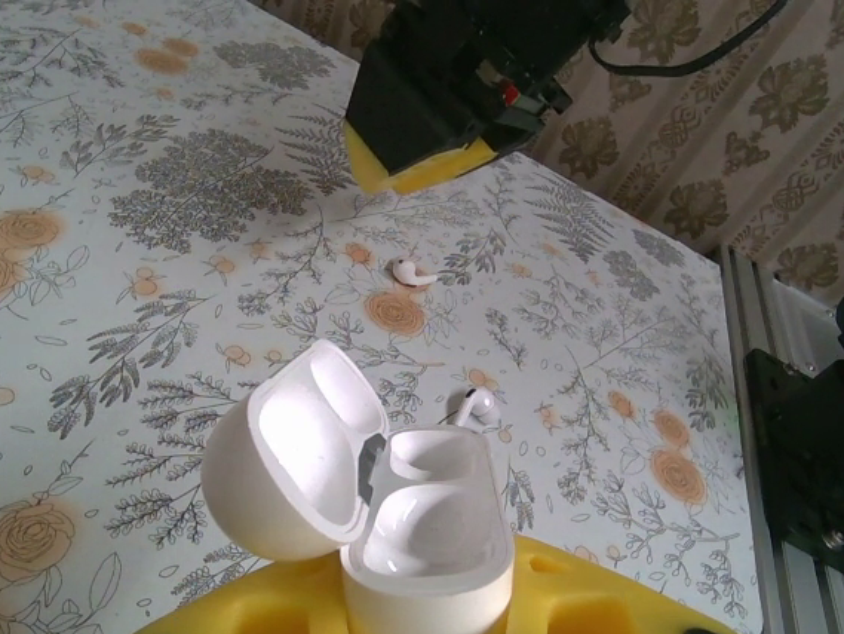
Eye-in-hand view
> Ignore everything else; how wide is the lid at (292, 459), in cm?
The lid at (292, 459) has a width of 2.1 centimeters.
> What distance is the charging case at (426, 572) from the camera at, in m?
The range from the camera to the charging case at (426, 572) is 0.067 meters.
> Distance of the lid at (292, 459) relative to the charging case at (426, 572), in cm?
The distance separating the charging case at (426, 572) and the lid at (292, 459) is roughly 2.1 centimeters.
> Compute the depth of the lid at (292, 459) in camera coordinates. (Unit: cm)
The camera is separated from the lid at (292, 459) by 7.2 centimeters.
